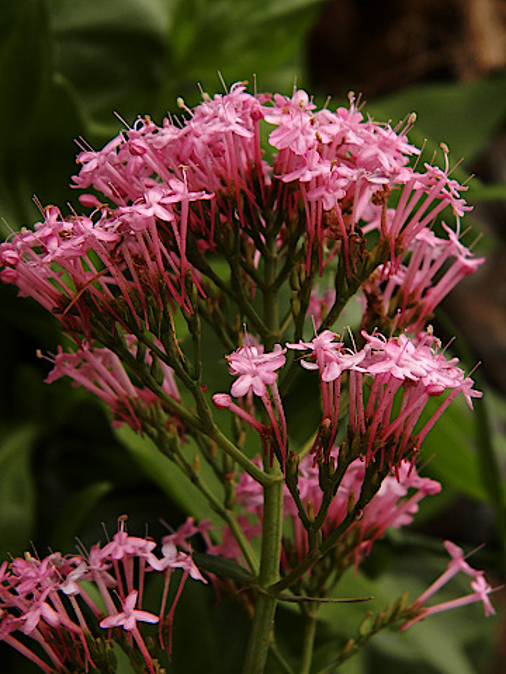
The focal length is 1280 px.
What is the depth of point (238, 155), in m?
0.145
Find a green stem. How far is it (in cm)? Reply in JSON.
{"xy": [221, 513], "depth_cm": 15.3}
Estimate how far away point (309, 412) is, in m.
0.201
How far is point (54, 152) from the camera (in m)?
0.228
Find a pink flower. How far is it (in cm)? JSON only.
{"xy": [255, 368], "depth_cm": 13.2}
